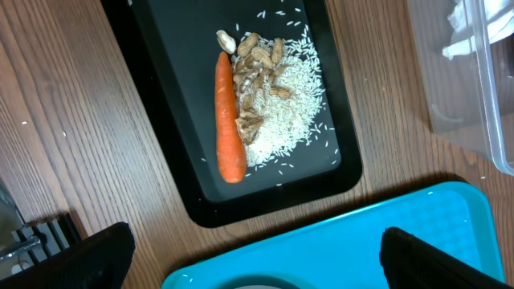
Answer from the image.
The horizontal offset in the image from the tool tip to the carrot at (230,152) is 3 cm to the left.
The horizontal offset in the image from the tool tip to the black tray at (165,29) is 10 cm to the left.
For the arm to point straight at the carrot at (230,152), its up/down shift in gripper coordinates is 5 cm down.
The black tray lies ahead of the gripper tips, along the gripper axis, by 22 cm.
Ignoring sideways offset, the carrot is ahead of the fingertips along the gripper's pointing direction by 17 cm.
